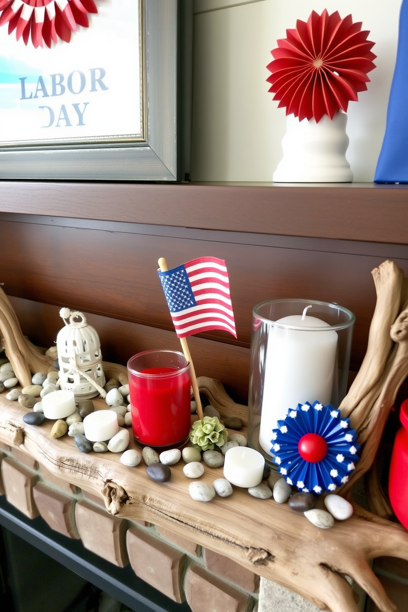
Work out how far the glass candle jar at column 295, row 362 is from the white ceramic lantern at column 79, row 357. A rough figure will do.
approx. 29 cm
Okay, and how long is the red candle in glass jar at column 160, row 397? A rough figure will do.
approx. 10 cm
What's the distance from my viewpoint to the white pillar candle at column 296, row 369? A rough figure will do.
approx. 53 cm
What's your best estimate of how long the glass candle jar at column 295, row 362 is? A rough figure will do.
approx. 16 cm
Roughly how long would you say the white ceramic lantern is? A rough figure will do.
approx. 11 cm
open gripper how much for the red paper rosette at column 321, row 66? A rough figure will do.
approx. 11 cm
